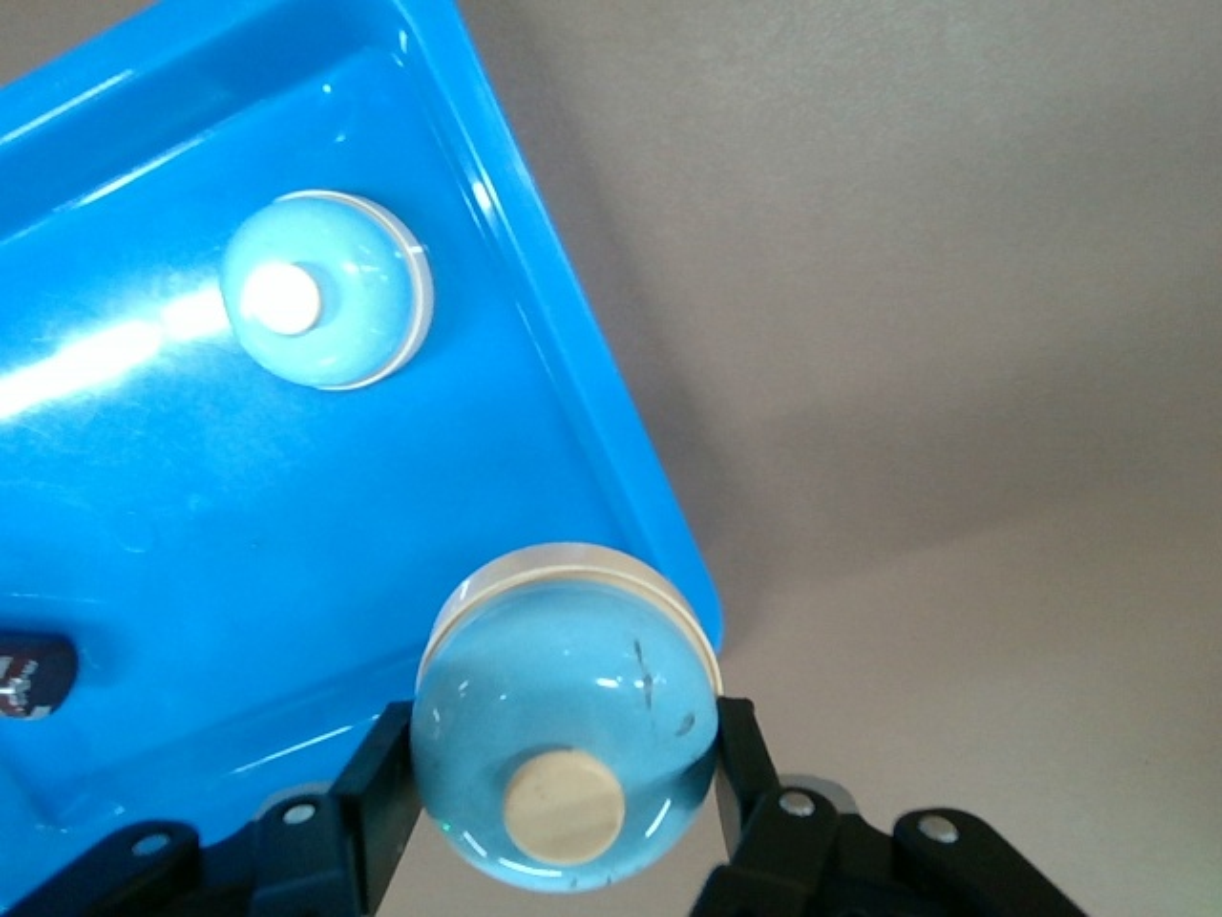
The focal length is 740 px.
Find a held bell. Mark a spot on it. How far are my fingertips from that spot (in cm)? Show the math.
Where the fingertips would meet: at (566, 730), depth ≈ 16.4 cm
Held bell: at (564, 717), depth ≈ 12.5 cm
Ahead = object depth - fingertip depth = 12.5 - 16.4 = -3.9 cm
Right of the fingertips ≈ 0.2 cm
Down from the fingertips ≈ -1.6 cm
Distance = √(ahead² + right² + down²) = √((-3.9)² + 0.2² + (-1.6)²) = 4.2 cm
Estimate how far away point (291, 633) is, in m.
0.288
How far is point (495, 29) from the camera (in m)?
0.230
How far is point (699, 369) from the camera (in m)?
0.258
